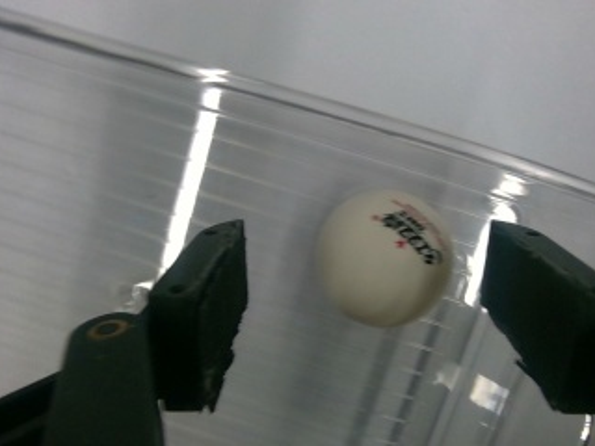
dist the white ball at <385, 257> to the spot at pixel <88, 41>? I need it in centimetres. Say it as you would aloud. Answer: Thirteen centimetres
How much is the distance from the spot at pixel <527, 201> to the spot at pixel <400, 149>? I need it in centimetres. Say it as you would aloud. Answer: Five centimetres
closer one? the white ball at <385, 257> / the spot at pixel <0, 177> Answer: The white ball at <385, 257>
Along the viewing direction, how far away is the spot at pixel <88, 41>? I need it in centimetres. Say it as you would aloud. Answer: Fifteen centimetres
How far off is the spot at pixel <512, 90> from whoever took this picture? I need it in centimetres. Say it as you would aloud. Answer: Thirteen centimetres
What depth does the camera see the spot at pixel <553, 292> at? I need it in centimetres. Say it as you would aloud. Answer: Seven centimetres
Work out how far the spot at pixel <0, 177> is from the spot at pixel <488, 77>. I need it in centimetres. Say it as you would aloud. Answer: Nineteen centimetres
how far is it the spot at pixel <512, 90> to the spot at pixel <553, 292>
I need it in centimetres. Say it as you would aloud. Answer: Nine centimetres
